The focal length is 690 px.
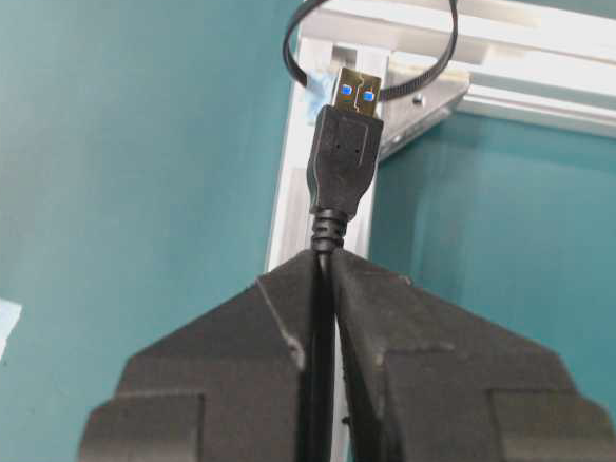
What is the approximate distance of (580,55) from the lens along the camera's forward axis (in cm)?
23.6

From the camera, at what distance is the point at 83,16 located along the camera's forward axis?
0.252 meters

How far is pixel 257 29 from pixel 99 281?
110 mm

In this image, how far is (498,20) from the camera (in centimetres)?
23.7

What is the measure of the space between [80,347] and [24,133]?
7.7 cm

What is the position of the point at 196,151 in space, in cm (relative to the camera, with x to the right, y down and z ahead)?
(-3.9, -2.8, 23.8)

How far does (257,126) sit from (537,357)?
17.8 centimetres

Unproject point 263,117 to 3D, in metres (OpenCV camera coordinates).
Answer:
(-0.016, -0.040, 0.245)

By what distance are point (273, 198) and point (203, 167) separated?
0.027m

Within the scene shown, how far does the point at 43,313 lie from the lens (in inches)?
8.44

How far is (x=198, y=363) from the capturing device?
0.077 m

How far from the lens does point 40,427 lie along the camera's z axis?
0.667 feet

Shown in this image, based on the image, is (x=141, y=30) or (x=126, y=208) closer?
(x=126, y=208)

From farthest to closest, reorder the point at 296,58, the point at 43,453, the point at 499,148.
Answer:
1. the point at 499,148
2. the point at 296,58
3. the point at 43,453

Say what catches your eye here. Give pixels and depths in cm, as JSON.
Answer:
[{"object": "USB plug", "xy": [344, 154], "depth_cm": 16.2}]

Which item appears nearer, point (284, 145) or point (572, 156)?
point (284, 145)

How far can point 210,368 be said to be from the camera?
76 mm

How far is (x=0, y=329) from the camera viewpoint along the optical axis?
0.211m
